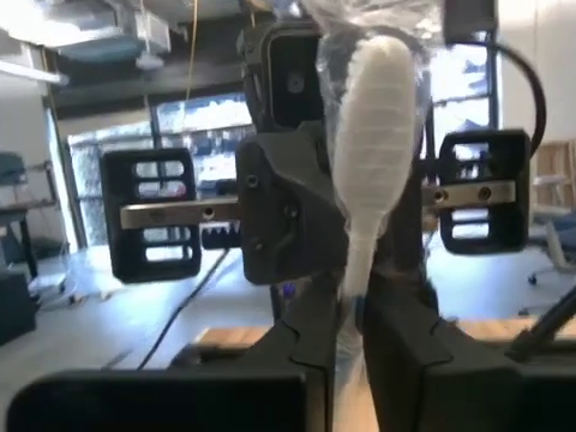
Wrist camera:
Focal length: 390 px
nearer the camera? point (24, 55) or point (51, 304)
=> The nearer one is point (51, 304).
Which one is more distant from the lens: point (467, 251) or point (549, 149)?
=> That's point (549, 149).
Looking at this photo, would you say point (364, 203) is nearer to the camera than point (574, 228)? Return a boolean.
=> True
Please verify whether the lens is less than 0.1 m from point (413, 396). Return a boolean.
=> True
If I drew a straight line from point (467, 251) to point (51, 304), how long would it be, in m? Round it.
=> 4.3 m
